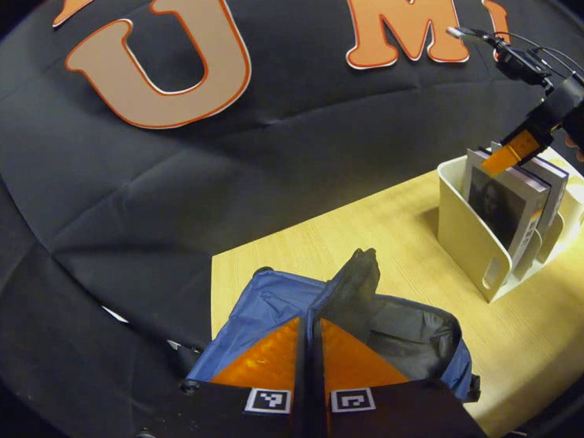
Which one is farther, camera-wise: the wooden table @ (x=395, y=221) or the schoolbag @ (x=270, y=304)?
The wooden table.

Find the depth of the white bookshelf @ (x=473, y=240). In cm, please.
Around 36.9 cm.

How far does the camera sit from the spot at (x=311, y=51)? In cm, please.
Around 35.7 cm.

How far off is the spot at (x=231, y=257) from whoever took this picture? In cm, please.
Around 70.7 cm.

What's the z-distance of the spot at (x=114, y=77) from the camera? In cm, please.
Around 28.5 cm.

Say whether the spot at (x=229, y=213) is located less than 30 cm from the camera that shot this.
No.

